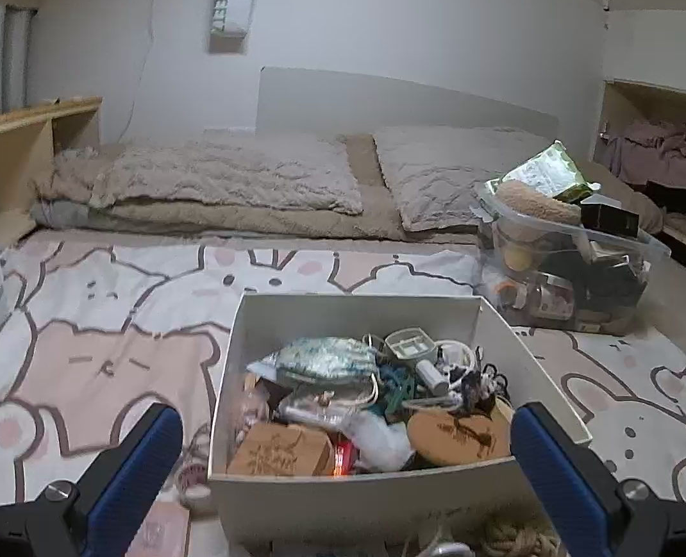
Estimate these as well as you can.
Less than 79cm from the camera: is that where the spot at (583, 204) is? yes
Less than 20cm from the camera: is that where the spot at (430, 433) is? no
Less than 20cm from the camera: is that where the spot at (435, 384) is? no
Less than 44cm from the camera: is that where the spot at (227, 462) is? yes
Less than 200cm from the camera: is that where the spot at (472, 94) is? yes
